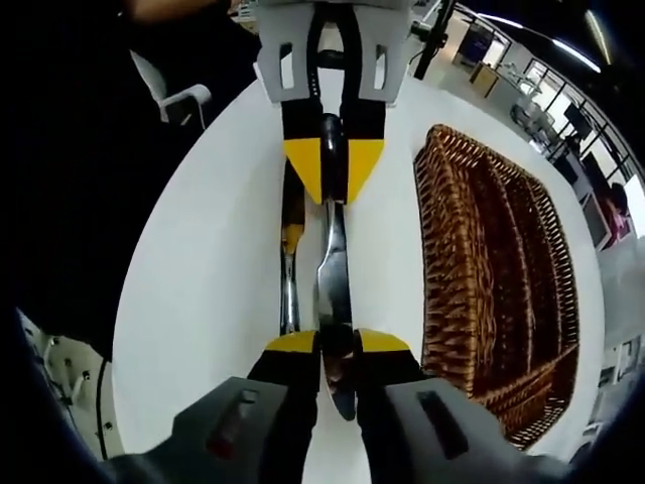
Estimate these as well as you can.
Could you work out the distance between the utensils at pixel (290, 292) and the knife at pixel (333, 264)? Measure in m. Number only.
0.037
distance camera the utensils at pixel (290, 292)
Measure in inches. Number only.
5.6
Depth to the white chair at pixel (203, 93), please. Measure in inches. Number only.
15.1
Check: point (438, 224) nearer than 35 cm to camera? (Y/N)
Y
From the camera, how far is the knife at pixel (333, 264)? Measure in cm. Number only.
13.8
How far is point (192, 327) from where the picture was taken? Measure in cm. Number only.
11.8
